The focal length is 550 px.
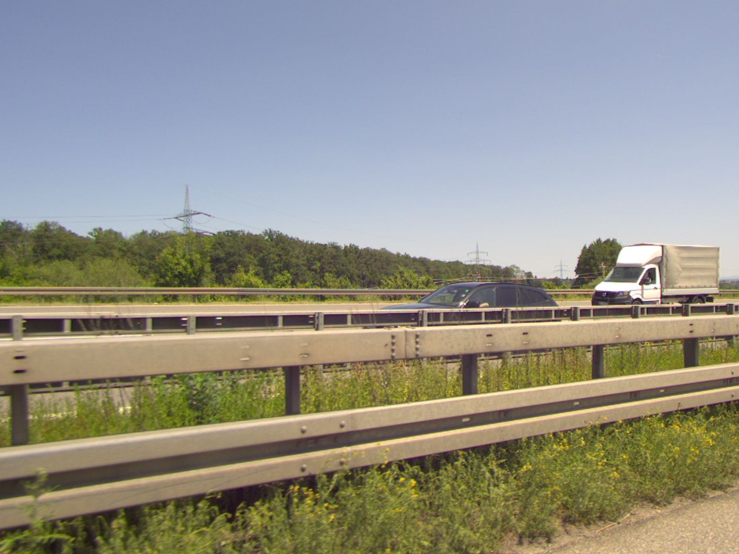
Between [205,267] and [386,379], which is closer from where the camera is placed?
[386,379]

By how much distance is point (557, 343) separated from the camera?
402 centimetres

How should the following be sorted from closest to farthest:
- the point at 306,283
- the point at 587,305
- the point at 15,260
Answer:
1. the point at 587,305
2. the point at 15,260
3. the point at 306,283

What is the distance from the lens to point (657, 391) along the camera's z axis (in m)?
4.36

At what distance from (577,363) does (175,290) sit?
26207mm

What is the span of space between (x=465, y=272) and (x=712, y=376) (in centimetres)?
7509

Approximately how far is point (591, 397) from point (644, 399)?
0.57m

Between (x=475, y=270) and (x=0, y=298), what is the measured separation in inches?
2508

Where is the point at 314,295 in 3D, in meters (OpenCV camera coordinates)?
(-2.87, 0.95, 28.87)

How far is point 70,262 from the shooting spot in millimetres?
28686

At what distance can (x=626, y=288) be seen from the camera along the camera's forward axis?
2408 cm

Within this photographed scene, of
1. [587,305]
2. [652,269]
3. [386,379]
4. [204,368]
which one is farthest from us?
[652,269]

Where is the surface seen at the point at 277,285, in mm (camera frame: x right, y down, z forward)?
(-4579, 409, 27559)

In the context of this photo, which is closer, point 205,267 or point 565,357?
point 565,357

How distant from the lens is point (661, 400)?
426cm

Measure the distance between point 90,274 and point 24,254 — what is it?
9.93ft

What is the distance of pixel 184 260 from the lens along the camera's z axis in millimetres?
29011

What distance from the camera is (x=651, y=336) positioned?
4515 mm

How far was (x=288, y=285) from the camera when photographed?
27792 mm

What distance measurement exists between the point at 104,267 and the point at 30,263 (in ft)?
11.2

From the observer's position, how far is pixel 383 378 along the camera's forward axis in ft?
17.8

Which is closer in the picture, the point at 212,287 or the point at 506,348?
the point at 506,348

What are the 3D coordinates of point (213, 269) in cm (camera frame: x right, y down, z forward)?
(-867, -41, 3118)
